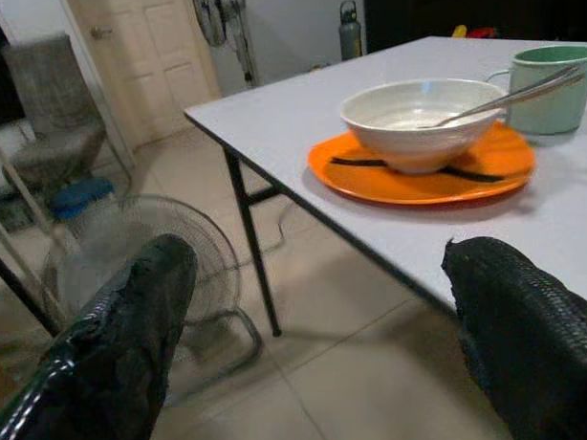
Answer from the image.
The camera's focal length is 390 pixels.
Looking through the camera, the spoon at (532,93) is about 301 millimeters away.
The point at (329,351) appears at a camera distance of 1039 millimeters.
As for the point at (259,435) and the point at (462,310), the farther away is the point at (259,435).
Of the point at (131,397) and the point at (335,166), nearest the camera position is the point at (131,397).
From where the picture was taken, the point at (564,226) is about 288 millimeters away.
